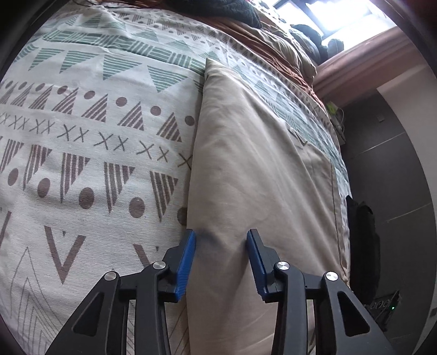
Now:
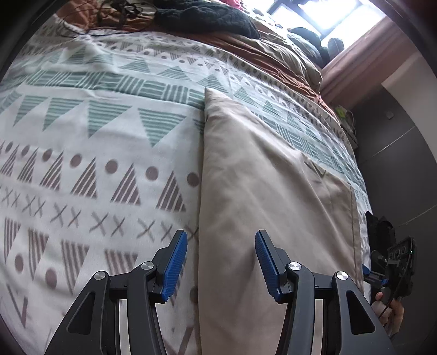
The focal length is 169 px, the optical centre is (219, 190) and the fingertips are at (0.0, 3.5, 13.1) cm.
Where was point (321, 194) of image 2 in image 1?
[302, 158]
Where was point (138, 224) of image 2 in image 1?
[139, 144]
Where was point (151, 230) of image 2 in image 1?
[150, 151]
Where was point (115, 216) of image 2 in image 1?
[119, 137]
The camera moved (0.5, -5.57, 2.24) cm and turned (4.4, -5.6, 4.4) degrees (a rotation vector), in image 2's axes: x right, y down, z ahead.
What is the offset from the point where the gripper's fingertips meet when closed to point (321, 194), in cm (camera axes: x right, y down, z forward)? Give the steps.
Same point in image 1: (302, 158)
Lens distortion: too large to triangulate
Estimated depth ≈ 23.4 cm
Right of the camera ≈ 16.3 cm
Down from the camera ≈ 0.8 cm
From the fingertips = (right, down, depth) - fingertips = (16.3, 0.8, 23.4) - (0.0, 3.5, 13.1) = (16.3, -2.7, 10.3) cm
Between the fingers? no
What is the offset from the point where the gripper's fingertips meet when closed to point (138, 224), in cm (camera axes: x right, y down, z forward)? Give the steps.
Same point in image 1: (139, 144)
Lens distortion: too large to triangulate
Estimated depth ≈ 13.1 cm
Right of the camera ≈ -7.0 cm
Down from the camera ≈ 2.9 cm
From the fingertips = (right, down, depth) - fingertips = (-7.0, 2.9, 13.1) - (0.0, 3.5, 13.1) = (-7.0, -0.6, 0.0) cm
Between the fingers? no
